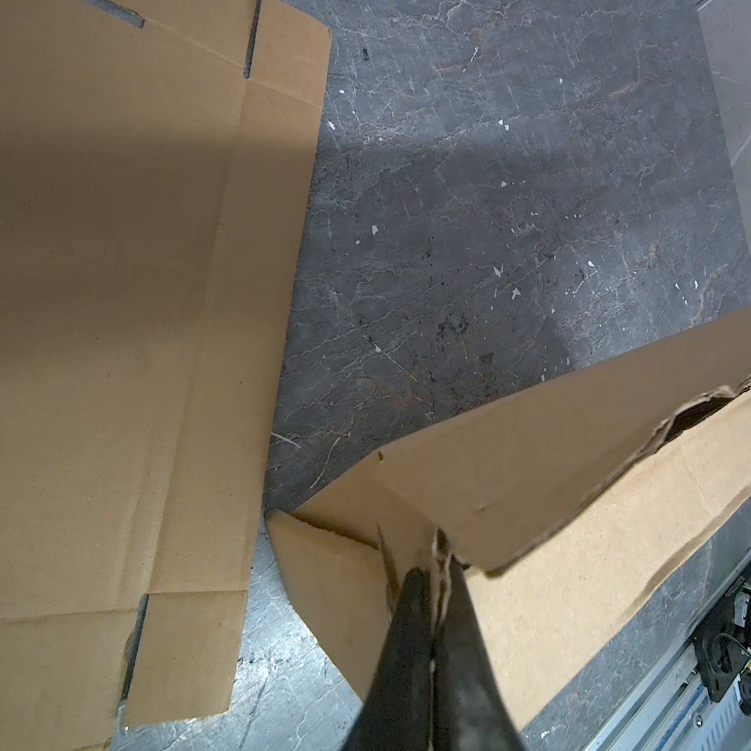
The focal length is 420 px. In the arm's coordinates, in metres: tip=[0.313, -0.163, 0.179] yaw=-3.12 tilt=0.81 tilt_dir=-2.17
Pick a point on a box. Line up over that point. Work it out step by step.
Box: at (74, 160)
Where the gripper would land: (430, 598)
Gap right in the picture ≈ -0.103 m
Gap up in the picture ≈ 0.158 m
Picture right, in the arm's axes = (cos(yaw), sin(yaw)) = (cos(-3.12), sin(-3.12)) = (-1.000, -0.022)
Picture up, in the arm's axes = (-sin(yaw), cos(yaw)) = (0.022, -1.000)
Move = gap right · picture right + gap up · picture up = -0.103 · (-1.000, -0.022) + 0.158 · (0.022, -1.000) = (0.106, -0.156) m
Goal = tip + move = (0.313, -0.163) + (0.106, -0.156) = (0.419, -0.319) m
Length of the move = √(0.106² + (-0.156)²) = 0.189 m
Lined up to begin with (within 0.02 m)? 0.189 ≥ 0.02, so no
